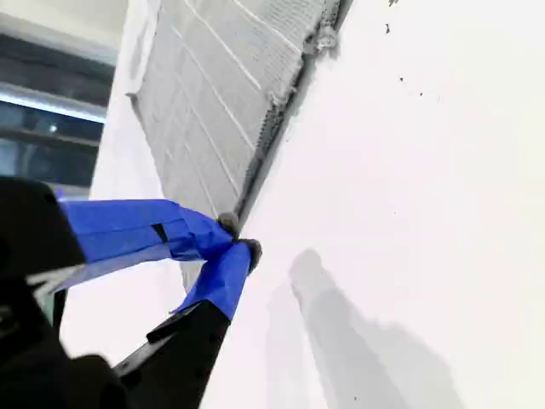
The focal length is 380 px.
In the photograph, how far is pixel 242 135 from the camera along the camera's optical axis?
0.182 metres

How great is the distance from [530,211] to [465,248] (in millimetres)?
16

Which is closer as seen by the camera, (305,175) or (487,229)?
(487,229)

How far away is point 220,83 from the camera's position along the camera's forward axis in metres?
0.209

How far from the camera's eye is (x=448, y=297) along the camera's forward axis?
93 millimetres

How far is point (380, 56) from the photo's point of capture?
11.9 cm

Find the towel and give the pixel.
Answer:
(204, 102)

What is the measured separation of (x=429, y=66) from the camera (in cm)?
10.4

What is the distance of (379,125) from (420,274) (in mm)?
45

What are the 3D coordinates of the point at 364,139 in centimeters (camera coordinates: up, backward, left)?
(2.0, -12.0, -2.8)

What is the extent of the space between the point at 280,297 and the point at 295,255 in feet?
0.060

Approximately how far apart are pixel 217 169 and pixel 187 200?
1.63 inches

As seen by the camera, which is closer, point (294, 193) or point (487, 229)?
point (487, 229)

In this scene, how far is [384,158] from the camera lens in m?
0.113

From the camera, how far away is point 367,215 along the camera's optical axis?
11.5cm

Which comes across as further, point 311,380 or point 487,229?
point 311,380

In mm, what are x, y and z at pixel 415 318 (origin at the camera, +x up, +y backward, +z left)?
(-29, -99, -36)

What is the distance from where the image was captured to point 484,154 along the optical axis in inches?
3.52
